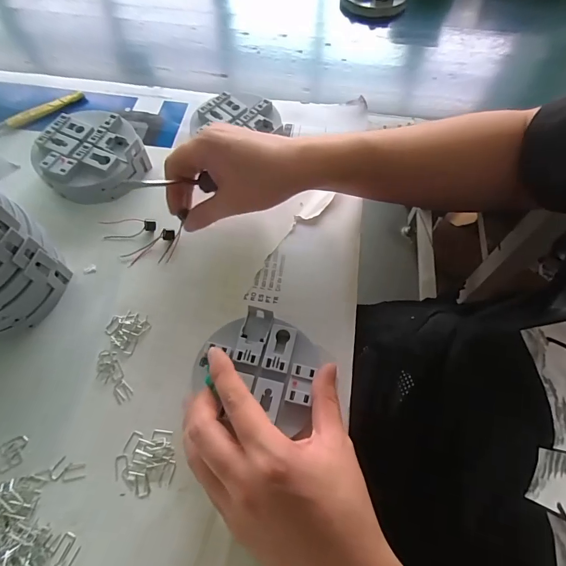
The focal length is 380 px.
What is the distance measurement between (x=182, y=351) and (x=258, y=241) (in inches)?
5.16

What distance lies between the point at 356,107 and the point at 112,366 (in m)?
0.388

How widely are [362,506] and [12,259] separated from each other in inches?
11.59

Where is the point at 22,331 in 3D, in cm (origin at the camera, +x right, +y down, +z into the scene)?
(-22.7, 4.2, 33.1)

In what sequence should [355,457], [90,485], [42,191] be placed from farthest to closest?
[42,191] → [90,485] → [355,457]

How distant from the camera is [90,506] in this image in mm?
271

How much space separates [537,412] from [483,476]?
7.4 cm

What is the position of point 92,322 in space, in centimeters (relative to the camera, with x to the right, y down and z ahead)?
(-16.9, 3.5, 33.7)

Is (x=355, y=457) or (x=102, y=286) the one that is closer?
(x=355, y=457)

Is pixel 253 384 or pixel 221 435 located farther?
pixel 253 384

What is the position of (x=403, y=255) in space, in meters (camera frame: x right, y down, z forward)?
(0.443, -0.101, 1.398)

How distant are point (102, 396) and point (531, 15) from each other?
36.38 inches

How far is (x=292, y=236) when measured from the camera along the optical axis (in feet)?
1.264

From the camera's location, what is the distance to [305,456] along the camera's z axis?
0.230m

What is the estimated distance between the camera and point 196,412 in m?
0.248

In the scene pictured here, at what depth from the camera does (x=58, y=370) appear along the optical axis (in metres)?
0.318

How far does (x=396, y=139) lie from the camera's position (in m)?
0.327

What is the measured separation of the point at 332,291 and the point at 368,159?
0.118m

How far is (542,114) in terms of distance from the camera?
31.5cm

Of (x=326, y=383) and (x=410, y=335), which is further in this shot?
(x=410, y=335)

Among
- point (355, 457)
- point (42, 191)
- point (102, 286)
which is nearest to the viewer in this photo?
point (355, 457)

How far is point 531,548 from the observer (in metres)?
0.276

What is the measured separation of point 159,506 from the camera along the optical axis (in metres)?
0.272
